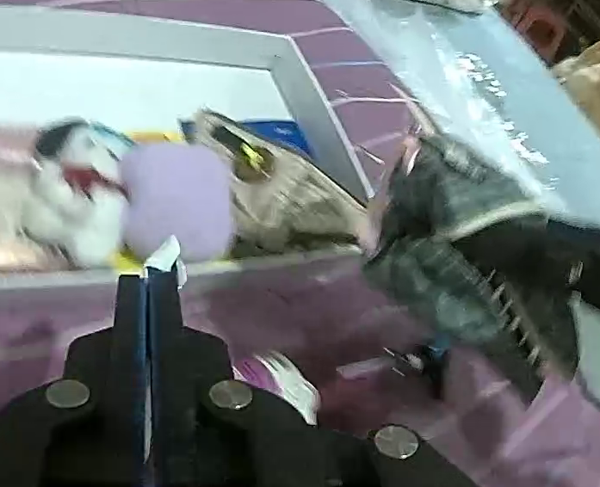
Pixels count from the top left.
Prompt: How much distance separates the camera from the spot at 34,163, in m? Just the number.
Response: 0.247

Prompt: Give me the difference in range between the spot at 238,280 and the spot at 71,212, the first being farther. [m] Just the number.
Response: 0.061

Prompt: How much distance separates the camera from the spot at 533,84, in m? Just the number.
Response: 0.999

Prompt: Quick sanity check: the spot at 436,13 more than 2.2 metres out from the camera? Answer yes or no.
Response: No

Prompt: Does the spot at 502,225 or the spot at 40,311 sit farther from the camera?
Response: spot at 40,311

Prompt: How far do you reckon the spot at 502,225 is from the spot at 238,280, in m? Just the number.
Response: 0.153

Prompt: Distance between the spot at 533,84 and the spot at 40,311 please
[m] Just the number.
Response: 1.047

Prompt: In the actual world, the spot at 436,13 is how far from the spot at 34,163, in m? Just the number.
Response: 0.951

